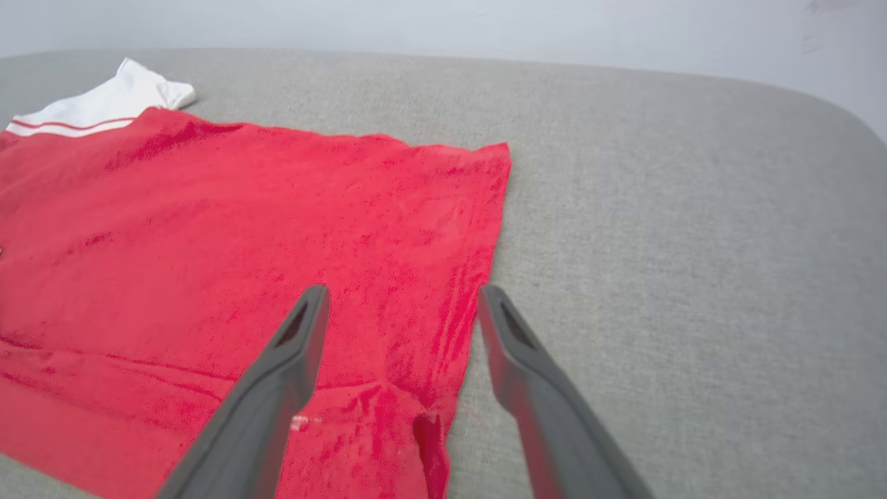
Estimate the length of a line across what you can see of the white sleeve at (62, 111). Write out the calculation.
Actual span ≈ 15.5 cm
Edges: (6, 130), (165, 79)
Apparent span = √((165 - 6)² + (130 - 79)²) = 167 px
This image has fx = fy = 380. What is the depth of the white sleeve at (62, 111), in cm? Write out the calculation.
Distance from the camera = focal length × actual span / apparent span = 380 × 15.5 / 167 = 35.3 cm
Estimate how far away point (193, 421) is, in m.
0.181
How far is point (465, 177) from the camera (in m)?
0.246
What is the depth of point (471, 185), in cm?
24.2
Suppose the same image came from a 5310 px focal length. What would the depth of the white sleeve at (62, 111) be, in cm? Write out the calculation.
Distance from the camera = focal length × actual span / apparent span = 5310 × 15.5 / 167 = 492.8 cm
